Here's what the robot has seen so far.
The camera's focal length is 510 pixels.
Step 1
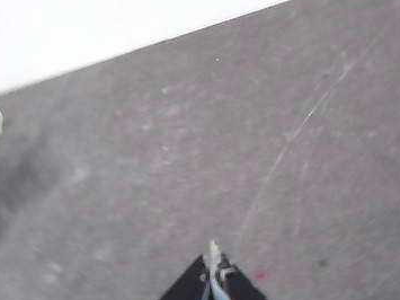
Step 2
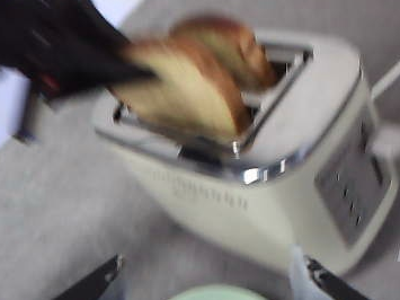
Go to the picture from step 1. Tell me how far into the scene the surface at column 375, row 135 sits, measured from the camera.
0.384 m
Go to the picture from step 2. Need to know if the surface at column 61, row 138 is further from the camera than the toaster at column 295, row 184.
yes
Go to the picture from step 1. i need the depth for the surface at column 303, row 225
0.326 m
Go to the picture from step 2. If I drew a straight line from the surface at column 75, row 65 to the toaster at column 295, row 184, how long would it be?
0.179 m
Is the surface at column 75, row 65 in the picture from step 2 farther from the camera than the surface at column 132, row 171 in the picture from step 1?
no
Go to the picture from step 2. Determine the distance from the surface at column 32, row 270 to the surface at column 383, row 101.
0.487 m
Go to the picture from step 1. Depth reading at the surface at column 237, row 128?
0.466 m
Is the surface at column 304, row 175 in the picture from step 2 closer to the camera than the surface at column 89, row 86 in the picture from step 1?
yes
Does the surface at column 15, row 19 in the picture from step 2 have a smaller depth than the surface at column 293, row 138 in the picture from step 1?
yes
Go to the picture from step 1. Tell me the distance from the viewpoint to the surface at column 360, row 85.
0.459 m
